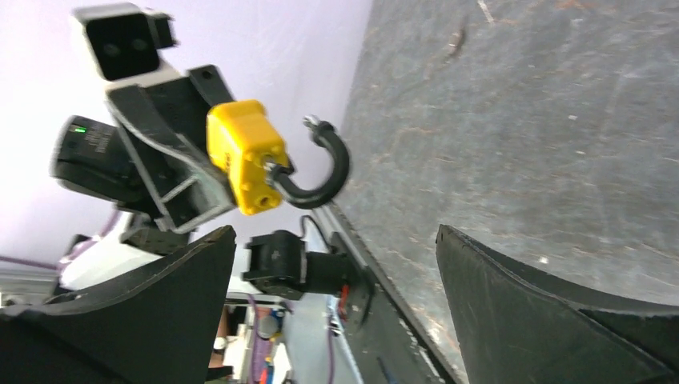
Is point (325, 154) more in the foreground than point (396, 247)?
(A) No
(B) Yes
A
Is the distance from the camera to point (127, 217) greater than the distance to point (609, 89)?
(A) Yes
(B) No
A
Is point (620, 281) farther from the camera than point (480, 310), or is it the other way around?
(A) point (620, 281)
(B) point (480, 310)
A
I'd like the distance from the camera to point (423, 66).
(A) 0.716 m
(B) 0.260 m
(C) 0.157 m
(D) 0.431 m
D
